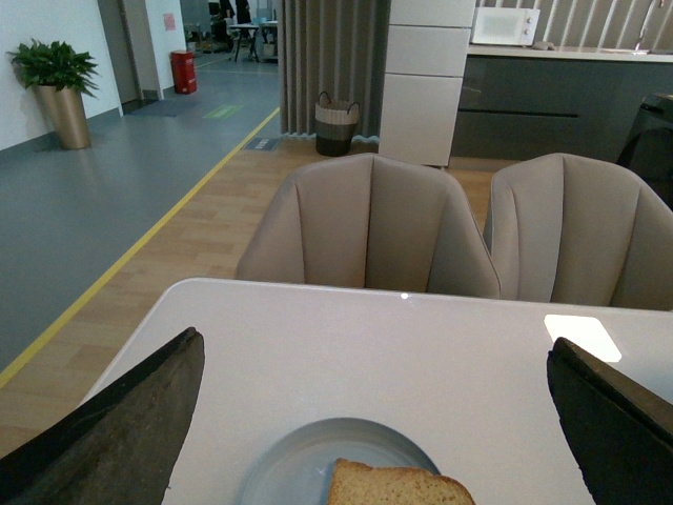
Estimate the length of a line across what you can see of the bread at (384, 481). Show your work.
True span: about 11.7 cm
Edges: (331, 481), (457, 481)
Span in the image = 457 - 331 = 126 px
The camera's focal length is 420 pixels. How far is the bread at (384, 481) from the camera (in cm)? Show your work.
Depth = focal length * true span / span in the image = 420 * 11.7 / 126 = 39.0 cm
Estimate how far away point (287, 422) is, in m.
0.499
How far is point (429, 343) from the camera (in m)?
0.632
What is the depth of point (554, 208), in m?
0.847
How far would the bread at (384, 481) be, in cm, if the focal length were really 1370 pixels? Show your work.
Depth = focal length * true span / span in the image = 1370 * 11.7 / 126 = 127.2 cm
